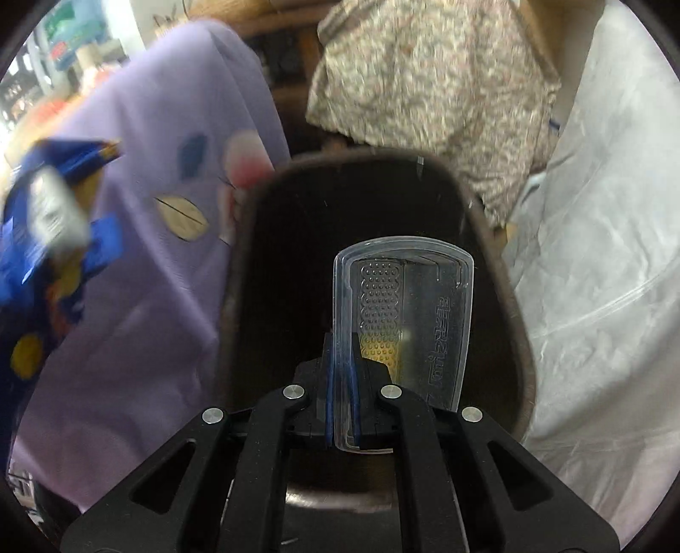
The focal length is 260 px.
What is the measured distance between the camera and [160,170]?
0.123 metres

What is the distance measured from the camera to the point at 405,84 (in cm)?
46.2

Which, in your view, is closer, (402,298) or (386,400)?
(386,400)

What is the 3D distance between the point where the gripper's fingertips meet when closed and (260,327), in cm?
11.1

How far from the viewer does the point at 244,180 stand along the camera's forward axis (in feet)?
0.802

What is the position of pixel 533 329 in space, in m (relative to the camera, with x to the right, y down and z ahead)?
(0.283, 0.080, 0.302)

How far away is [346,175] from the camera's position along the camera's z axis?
0.268m

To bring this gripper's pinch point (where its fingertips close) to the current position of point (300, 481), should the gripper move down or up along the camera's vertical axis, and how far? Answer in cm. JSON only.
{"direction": "down", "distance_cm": 9.2}

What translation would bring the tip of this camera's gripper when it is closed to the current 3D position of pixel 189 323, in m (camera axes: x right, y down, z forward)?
(-0.110, -0.002, 0.035)

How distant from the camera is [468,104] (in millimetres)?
432

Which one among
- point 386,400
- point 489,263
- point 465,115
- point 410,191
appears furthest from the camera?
point 465,115

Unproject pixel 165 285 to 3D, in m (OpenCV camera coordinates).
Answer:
(-0.113, 0.007, 0.144)

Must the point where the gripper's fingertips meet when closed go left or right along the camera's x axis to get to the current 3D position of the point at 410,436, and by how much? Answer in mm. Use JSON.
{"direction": "right", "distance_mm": 17}

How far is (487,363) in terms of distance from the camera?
0.169 metres

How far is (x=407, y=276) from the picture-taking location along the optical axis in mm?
120

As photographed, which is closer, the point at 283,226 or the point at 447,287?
the point at 447,287

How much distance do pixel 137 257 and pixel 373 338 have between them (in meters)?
0.145

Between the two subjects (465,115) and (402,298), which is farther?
(465,115)

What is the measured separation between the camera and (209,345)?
18.0 centimetres

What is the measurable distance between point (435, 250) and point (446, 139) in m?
0.553

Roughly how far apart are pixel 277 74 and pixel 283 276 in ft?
3.007

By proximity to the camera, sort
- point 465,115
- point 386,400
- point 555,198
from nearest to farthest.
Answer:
1. point 386,400
2. point 555,198
3. point 465,115

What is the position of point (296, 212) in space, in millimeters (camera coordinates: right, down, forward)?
(-50, -71, 291)

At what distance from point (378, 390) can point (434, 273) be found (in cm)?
6.0

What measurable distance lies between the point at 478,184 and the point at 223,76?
661mm

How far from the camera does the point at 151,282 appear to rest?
137 mm

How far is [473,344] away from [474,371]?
23 millimetres
